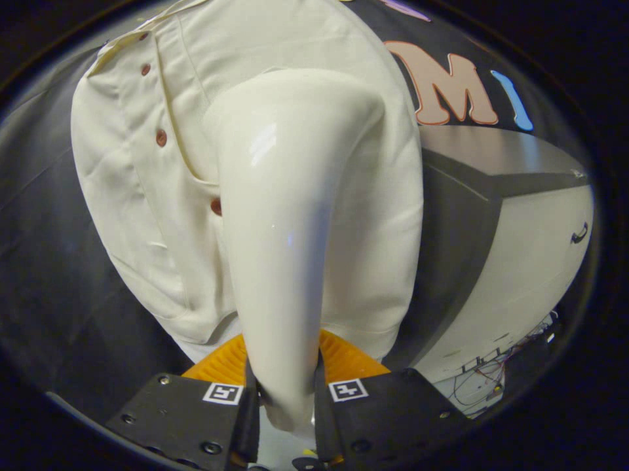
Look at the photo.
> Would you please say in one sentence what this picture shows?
A gripper with black and orange fingers holds a glossy white tapered object in front of a cream buttoned garment on a dark surface.
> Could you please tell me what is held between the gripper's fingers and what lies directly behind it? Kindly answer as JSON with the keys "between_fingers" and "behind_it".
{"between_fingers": "a glossy white tapered object", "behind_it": "a cream garment with brown buttons"}
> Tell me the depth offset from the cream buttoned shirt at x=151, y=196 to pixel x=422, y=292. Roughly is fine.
0.05m
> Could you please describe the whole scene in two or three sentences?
This is a wide, fisheye view in which a gripper with black and orange fingers, each bearing a black-and-white marker, holds a shiny white object that is wider at its far end. Behind it is a cream garment with brown buttons against a dark background. To the right are colourful letter shapes, a grey and white boxy piece of furniture or equipment, and some tangled wires.
